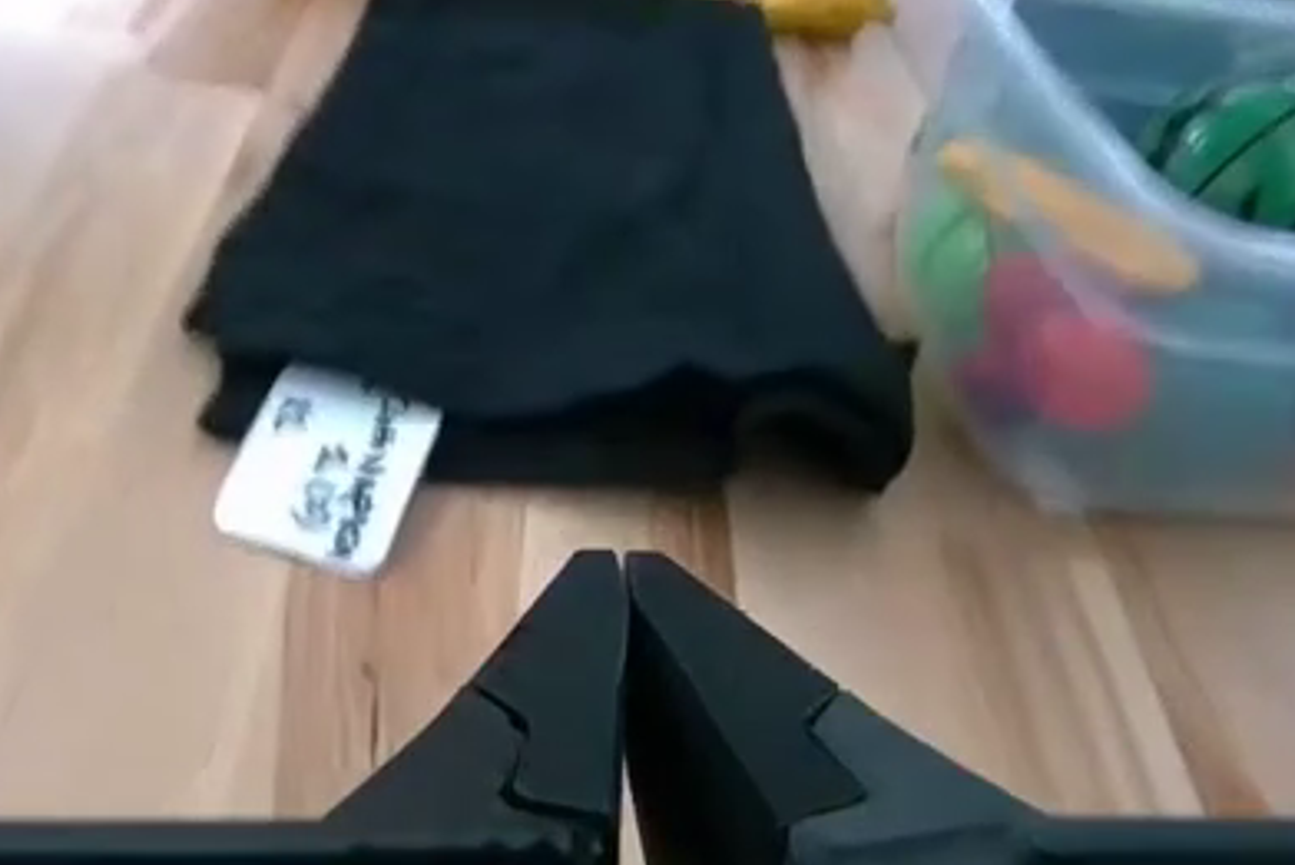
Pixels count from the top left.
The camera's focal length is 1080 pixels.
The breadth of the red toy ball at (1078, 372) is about 25 mm.
